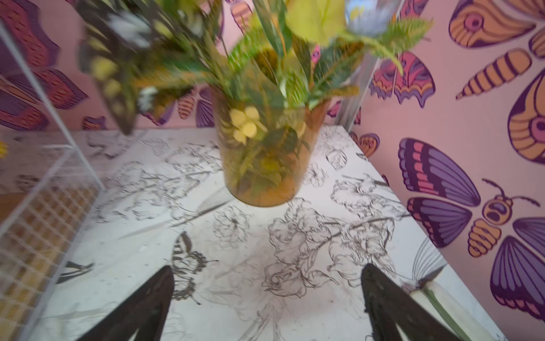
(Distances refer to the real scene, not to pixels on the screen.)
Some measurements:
Straight-line distance, the spot at pixel (x=199, y=64) to the spot at pixel (x=199, y=265): 210 mm.
The spot at pixel (x=101, y=299) appears at a camera distance of 204 mm.
The z-distance from the camera to the spot at pixel (x=347, y=200) is 328 mm.
The straight-line distance between the spot at pixel (x=460, y=246) and the spot at pixel (x=101, y=299) is 474 mm.
